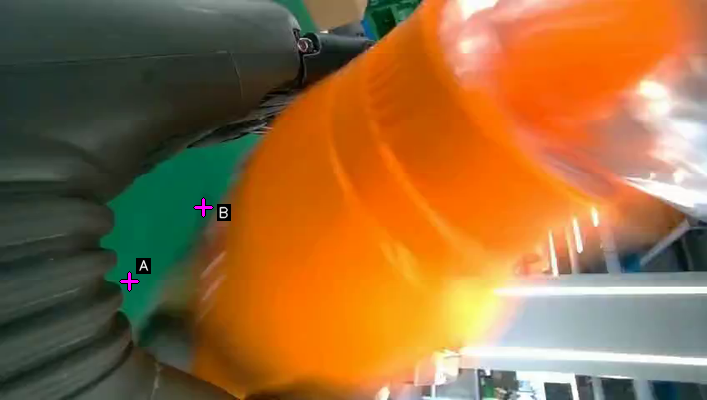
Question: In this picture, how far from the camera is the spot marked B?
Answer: Looks like 45.6 cm.

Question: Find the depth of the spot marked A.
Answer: Its depth is about 35.4 cm.

